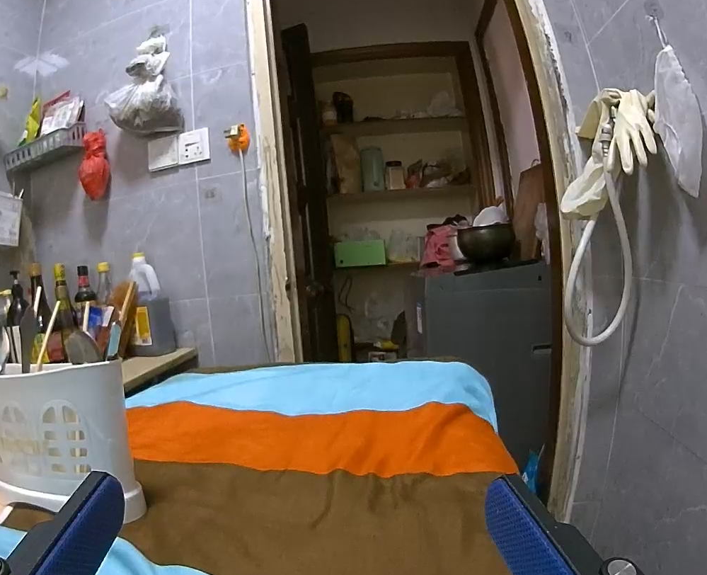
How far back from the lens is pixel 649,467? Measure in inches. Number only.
29

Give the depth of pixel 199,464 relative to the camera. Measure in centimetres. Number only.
37

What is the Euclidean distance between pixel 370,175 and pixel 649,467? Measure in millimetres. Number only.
1904

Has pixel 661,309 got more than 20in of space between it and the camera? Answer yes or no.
Yes.

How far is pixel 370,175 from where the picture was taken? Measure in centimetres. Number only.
228

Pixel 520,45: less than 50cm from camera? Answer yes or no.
No.

